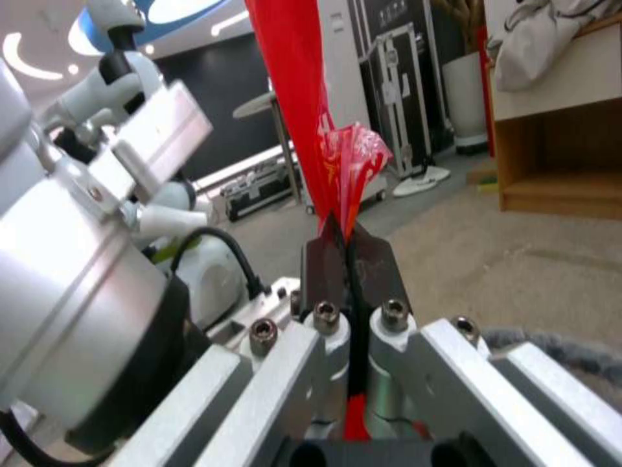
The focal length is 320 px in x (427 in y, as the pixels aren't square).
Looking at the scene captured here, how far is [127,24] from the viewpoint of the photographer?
1.298 metres

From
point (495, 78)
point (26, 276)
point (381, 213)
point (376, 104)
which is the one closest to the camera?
point (26, 276)

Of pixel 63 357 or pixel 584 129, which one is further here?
pixel 584 129

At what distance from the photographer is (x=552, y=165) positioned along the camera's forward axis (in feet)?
3.984

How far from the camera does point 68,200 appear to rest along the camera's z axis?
125mm

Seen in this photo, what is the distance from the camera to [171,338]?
0.449 feet

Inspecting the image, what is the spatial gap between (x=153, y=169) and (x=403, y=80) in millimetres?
2135

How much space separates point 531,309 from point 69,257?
907 mm

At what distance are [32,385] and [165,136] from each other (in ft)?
0.306

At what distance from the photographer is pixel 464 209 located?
4.543ft

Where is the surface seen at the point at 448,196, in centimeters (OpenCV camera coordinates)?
(67.6, -13.5, 156.9)

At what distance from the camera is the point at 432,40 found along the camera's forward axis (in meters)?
2.315

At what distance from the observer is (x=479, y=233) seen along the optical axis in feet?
3.783

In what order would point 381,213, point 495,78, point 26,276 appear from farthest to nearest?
point 381,213, point 495,78, point 26,276

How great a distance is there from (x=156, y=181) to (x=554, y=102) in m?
1.211

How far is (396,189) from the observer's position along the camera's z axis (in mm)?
1926

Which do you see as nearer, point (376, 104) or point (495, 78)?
point (495, 78)

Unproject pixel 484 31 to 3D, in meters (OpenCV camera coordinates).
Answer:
(0.992, -0.871, 1.810)

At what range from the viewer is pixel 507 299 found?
81.7 cm

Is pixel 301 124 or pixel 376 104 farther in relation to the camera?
pixel 376 104

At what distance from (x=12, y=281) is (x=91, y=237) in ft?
0.084

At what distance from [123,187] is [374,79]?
2.306 meters

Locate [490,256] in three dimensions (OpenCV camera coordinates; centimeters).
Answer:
(57.2, 5.7, 101.1)
